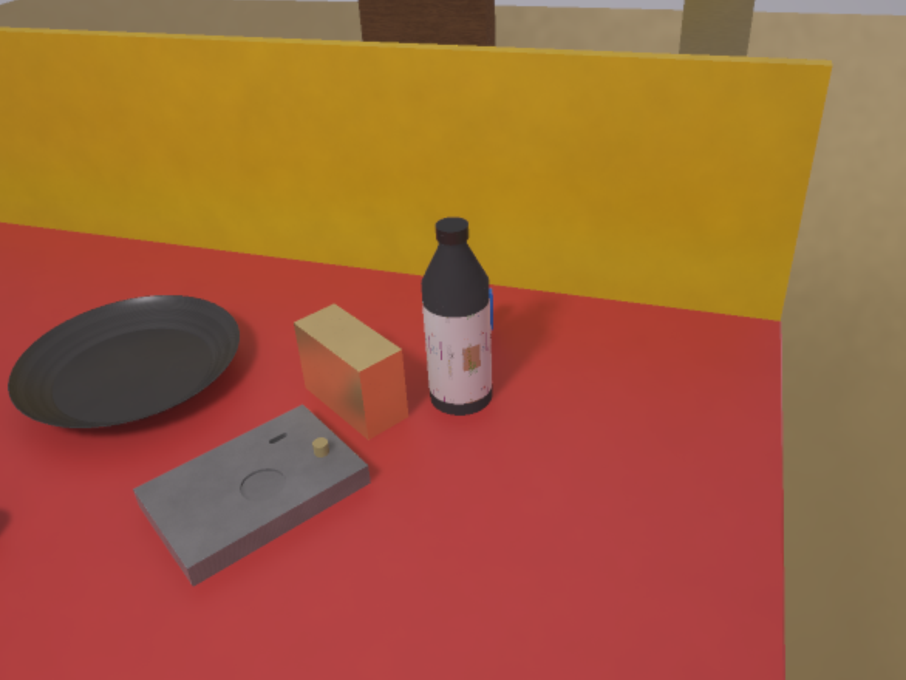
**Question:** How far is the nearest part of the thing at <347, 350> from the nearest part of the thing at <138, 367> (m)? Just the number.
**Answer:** 0.077

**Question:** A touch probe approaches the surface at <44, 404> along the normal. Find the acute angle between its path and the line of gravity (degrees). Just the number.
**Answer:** 30

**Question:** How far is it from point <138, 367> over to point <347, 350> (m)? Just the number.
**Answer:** 0.277

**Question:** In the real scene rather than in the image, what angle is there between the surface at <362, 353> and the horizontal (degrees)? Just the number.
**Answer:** 0

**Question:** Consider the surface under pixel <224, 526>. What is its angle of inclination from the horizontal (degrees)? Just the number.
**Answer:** 0

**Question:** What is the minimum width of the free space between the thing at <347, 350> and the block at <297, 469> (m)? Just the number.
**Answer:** 0.028

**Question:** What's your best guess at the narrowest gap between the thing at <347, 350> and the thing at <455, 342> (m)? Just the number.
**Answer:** 0.029

